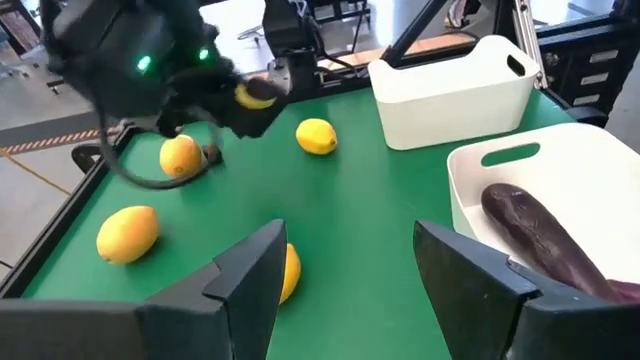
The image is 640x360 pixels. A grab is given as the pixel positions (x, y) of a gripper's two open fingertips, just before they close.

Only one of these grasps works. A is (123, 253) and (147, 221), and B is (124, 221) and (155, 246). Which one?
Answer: B

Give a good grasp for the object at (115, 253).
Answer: [[110, 267], [157, 210]]

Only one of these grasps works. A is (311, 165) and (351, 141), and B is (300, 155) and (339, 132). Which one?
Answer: B

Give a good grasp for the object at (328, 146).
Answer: [[295, 142], [341, 145]]

